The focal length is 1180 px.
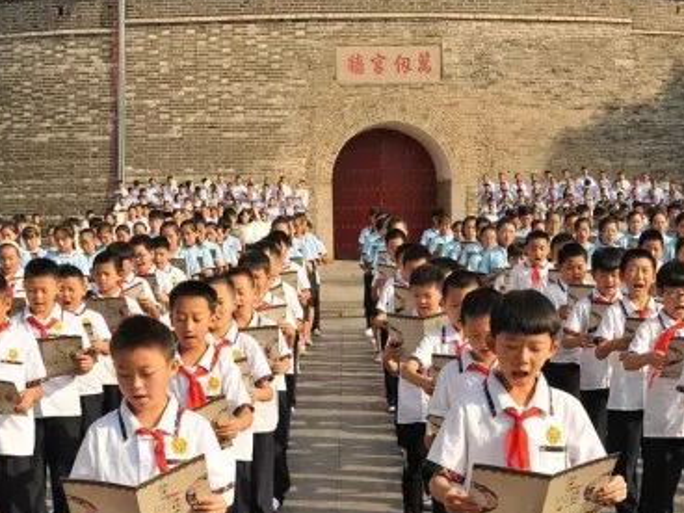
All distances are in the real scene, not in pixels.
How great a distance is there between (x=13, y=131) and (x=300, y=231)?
12.5 metres

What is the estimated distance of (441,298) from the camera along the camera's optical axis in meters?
6.20

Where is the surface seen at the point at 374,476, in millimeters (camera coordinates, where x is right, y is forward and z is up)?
(226, 8237, -1529)

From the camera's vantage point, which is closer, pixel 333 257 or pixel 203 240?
pixel 203 240

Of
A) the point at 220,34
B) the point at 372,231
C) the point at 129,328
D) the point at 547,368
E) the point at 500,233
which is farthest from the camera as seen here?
the point at 220,34

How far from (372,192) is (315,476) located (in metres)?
18.4

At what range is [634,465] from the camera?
22.8ft

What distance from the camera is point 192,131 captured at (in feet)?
82.4

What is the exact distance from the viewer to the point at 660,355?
5.64 m

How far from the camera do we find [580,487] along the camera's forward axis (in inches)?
131

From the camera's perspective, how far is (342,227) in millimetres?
26587

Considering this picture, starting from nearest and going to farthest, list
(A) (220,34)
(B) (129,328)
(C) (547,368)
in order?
(B) (129,328) → (C) (547,368) → (A) (220,34)

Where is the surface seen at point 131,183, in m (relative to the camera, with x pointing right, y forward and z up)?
(-4.46, 24.98, 1.55)

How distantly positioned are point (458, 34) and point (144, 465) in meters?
22.4

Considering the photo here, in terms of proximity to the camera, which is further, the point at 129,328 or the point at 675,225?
the point at 675,225

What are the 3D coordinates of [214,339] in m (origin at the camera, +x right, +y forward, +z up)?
(-0.58, 5.37, -0.37)

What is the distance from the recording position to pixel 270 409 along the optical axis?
6.17 m

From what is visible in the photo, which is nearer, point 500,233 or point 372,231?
point 500,233

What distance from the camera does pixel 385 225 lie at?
51.7 ft

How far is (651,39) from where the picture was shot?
86.8 feet

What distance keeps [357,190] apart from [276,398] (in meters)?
19.9

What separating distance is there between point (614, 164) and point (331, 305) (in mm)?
9657

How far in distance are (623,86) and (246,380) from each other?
2203 cm
